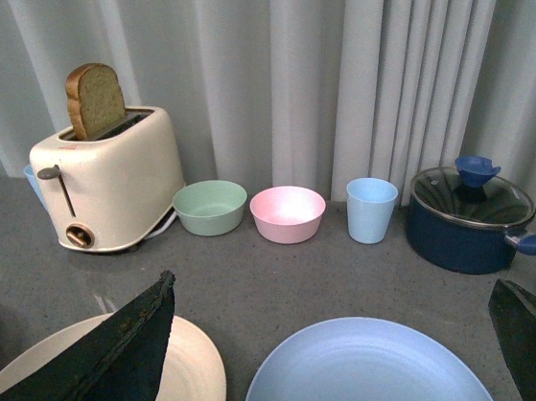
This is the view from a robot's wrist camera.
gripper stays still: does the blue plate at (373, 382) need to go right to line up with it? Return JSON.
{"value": false}

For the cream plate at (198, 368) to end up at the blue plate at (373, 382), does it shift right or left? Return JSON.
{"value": "right"}

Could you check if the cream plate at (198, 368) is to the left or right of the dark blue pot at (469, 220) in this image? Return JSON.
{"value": "left"}

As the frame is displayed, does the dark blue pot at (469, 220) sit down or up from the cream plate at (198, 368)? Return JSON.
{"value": "up"}

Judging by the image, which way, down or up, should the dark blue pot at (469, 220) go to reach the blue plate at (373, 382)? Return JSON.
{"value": "down"}

